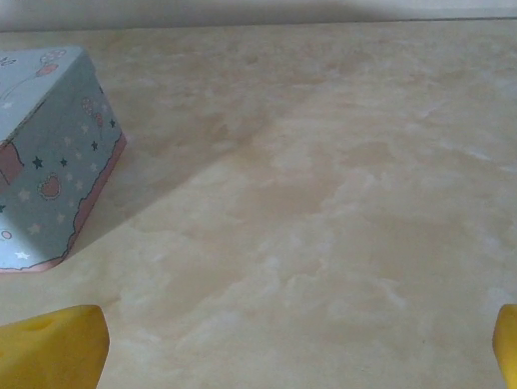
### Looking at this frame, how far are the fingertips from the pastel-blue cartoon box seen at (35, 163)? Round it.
around 18cm

